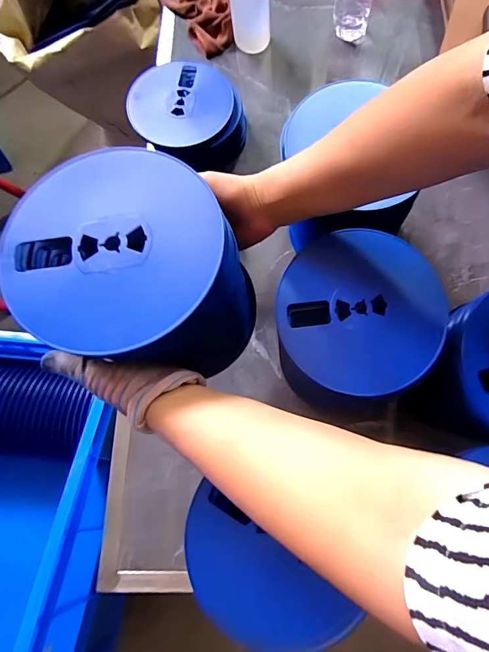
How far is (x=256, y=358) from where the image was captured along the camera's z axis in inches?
24.63

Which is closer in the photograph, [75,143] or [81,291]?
[81,291]

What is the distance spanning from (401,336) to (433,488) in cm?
22.3

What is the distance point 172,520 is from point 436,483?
1.685 feet

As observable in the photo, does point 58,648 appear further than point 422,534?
Yes

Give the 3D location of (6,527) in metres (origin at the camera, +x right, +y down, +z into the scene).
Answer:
(-0.480, 0.409, 0.900)

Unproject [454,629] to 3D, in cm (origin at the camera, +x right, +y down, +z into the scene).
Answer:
(8.0, 11.3, 14.6)

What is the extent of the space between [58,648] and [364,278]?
0.733 meters

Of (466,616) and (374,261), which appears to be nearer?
(466,616)

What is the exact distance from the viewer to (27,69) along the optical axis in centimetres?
86.7

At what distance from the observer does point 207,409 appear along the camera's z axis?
0.302 m

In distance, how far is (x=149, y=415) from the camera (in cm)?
33.7

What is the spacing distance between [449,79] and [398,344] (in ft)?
0.771

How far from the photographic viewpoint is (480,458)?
37.5 centimetres

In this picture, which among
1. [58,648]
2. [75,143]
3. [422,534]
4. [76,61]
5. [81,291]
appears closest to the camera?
[422,534]

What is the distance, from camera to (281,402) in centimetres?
61.7

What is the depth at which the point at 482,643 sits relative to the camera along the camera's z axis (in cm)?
13.8

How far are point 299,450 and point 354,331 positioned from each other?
0.186 m

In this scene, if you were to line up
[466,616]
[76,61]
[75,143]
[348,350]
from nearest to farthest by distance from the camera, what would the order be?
[466,616] < [348,350] < [76,61] < [75,143]

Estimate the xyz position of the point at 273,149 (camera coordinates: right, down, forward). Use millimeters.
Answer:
(56, -324, 692)

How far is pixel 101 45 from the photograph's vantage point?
2.672ft

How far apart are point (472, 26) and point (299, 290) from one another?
24.91 inches

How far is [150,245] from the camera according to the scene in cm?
31.7
